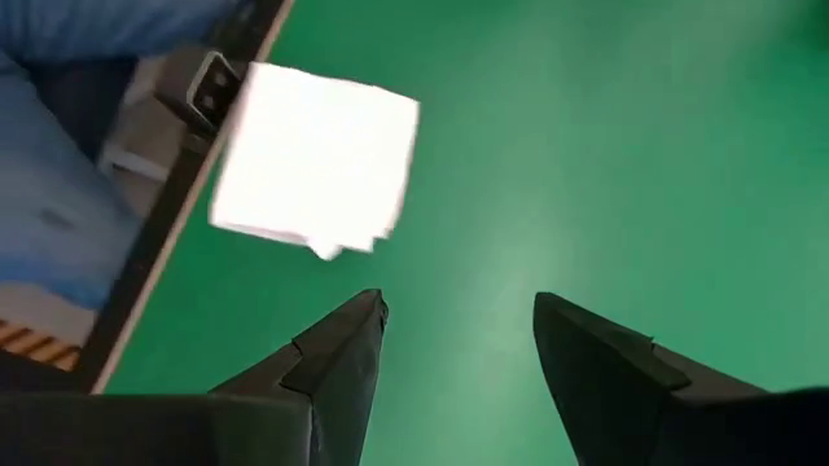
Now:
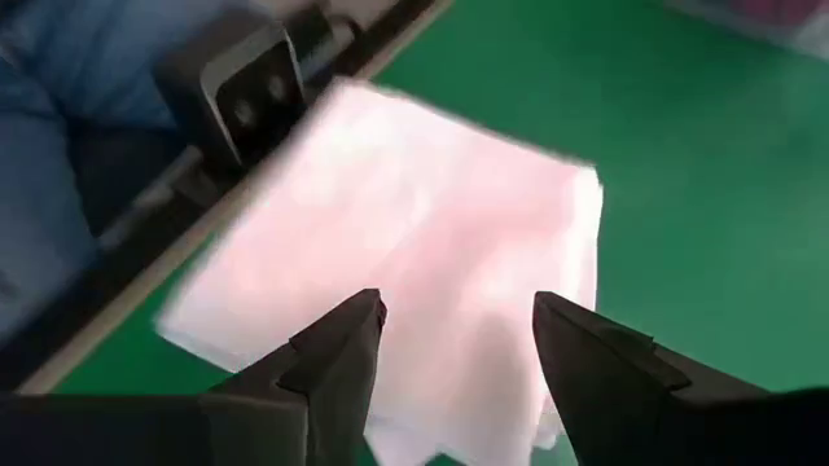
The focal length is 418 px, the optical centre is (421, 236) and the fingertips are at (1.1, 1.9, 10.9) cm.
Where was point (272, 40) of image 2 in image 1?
[213, 56]
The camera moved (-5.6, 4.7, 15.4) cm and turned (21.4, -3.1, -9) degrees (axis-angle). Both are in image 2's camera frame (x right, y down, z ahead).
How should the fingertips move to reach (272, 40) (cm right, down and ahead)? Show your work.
Same point in image 1: (213, 56)
Lens distortion: small
Corrected for the turn = (213, 56) rotated by (-21.4, 3.1, 9) degrees = (273, 199)
Shift in y = 199 - 40 = 159 px
Pixels from centre = 199 - 236 = -37 px
Depth = (focal length * move down - pixels from centre * move ahead) / shift = (418 * 4.7 - (-37) * 15.4) / 159 = (1964.6 - (-569.8)) / 159 = 2534.4 / 159 = 15.9 cm
Right of the camera = (x - centre x) * depth / focal length = (272 - 421) * 15.9 / 418 = -5.7 cm
Down from the camera = (y - centre y) * depth / focal length = (40 - 236) * 15.9 / 418 = -7.5 cm
Offset = (right, down, depth) - fingertips = (-5.7, -7.5, 15.9) - (1.1, 1.9, 10.9) = (-6.8, -9.4, 5.0) cm
If I closed now, would that point be between the fingertips? no
